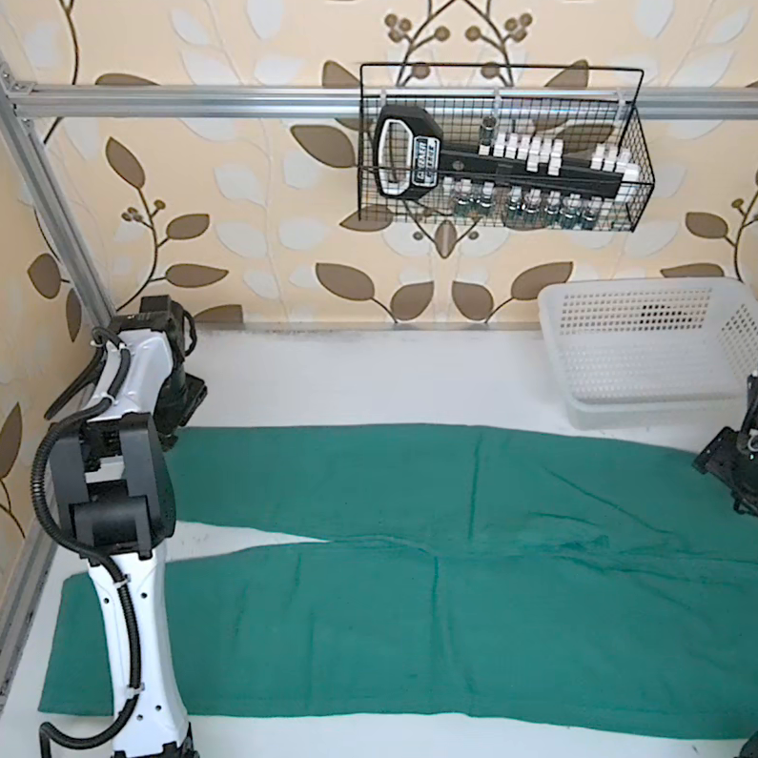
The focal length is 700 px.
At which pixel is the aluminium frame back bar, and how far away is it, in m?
(322, 102), 0.919 m
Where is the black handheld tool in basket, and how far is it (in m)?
(412, 154), 0.861 m
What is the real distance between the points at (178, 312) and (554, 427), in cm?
58.3
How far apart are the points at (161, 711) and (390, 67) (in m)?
0.798
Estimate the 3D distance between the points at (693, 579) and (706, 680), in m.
0.127
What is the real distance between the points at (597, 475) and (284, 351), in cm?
56.5
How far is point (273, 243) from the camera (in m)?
1.128
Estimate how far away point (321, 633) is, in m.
0.891
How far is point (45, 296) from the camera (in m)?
1.077
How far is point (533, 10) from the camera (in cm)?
86.3
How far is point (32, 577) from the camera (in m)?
0.982
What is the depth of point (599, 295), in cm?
115.6
